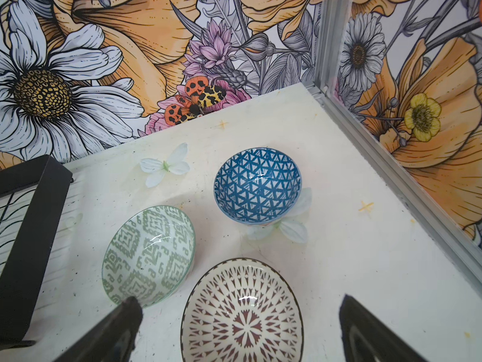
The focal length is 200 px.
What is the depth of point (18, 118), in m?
0.40
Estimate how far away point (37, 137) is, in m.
0.44
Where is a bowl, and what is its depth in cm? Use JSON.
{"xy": [257, 181], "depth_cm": 32.1}
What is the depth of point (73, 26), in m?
0.33
